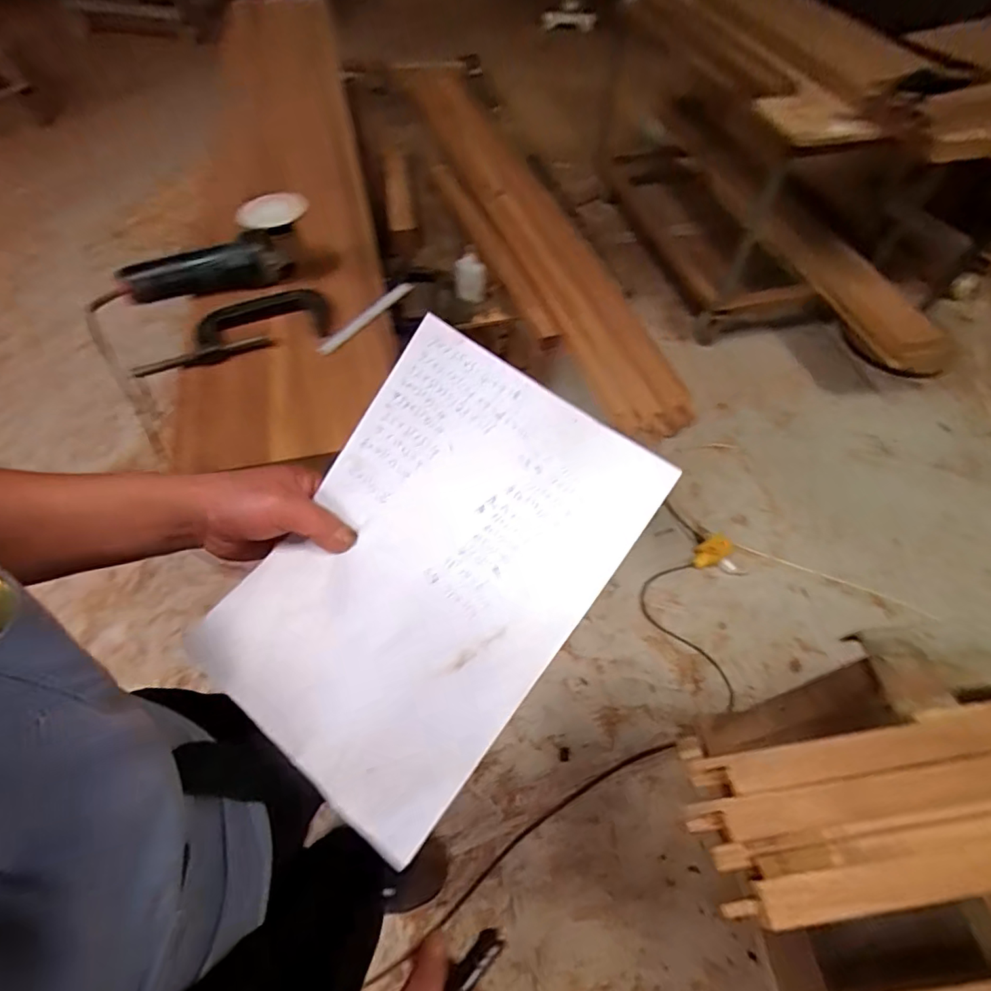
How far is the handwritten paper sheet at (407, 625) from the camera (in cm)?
35.1
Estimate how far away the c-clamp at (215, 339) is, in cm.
77.3
